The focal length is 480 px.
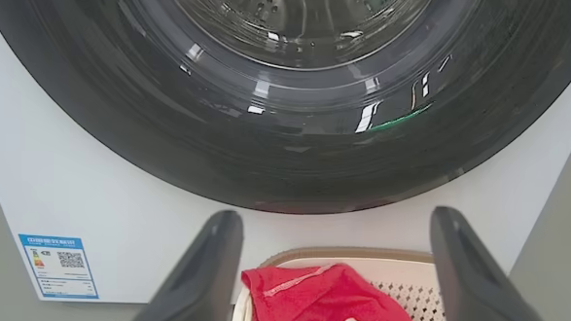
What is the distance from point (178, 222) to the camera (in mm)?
553

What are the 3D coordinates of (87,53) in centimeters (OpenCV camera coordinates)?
(-16.0, -8.7, 41.0)

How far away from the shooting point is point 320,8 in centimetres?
44.4

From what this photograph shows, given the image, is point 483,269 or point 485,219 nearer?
point 483,269

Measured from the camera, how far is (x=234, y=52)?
18.38 inches

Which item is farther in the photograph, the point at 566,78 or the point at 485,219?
the point at 485,219

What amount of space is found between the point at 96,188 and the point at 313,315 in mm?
277

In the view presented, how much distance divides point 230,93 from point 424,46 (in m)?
0.190

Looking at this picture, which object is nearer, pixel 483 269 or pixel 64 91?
pixel 483 269

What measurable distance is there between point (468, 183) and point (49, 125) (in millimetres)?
437

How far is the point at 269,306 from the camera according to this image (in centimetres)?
49.8

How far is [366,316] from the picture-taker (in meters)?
0.545

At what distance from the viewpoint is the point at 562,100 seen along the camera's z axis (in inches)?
17.75

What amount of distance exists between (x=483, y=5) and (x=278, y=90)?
0.672 ft

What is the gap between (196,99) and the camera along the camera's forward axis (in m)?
0.442

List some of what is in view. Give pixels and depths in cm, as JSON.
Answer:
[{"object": "door", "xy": [33, 50], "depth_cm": 40.7}]

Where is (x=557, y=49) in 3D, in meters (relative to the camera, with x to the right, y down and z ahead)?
(0.229, -0.093, 0.374)

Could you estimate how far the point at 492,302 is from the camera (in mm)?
73
